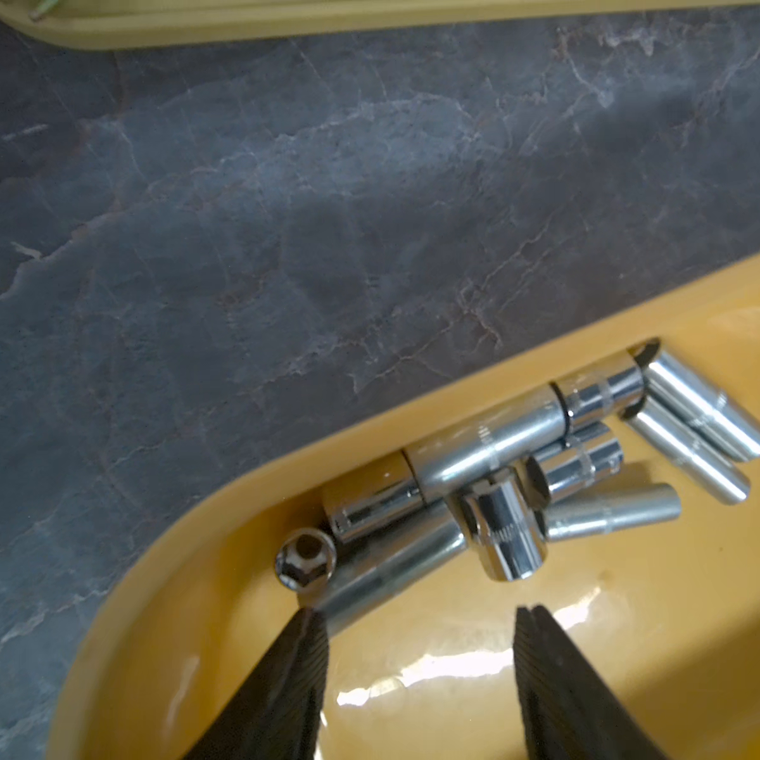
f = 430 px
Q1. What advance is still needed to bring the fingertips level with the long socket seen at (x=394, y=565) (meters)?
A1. That'd be 0.018m.

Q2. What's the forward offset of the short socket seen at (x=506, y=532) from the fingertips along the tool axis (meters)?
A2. Looks like 0.026m.

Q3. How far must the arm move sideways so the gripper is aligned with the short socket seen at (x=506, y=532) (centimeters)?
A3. My estimate is 2.5cm to the right.

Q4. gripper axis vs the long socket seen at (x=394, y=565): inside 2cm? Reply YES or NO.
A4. YES

